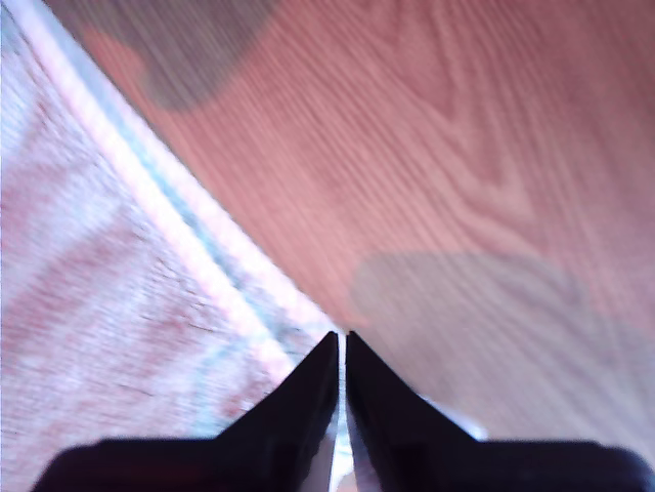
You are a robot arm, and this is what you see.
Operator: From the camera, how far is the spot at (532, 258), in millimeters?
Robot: 197
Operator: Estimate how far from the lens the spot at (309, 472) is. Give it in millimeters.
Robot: 82
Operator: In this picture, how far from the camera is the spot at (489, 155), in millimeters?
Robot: 197
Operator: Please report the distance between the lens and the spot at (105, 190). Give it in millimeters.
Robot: 174
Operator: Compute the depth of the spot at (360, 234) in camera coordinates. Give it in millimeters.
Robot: 191
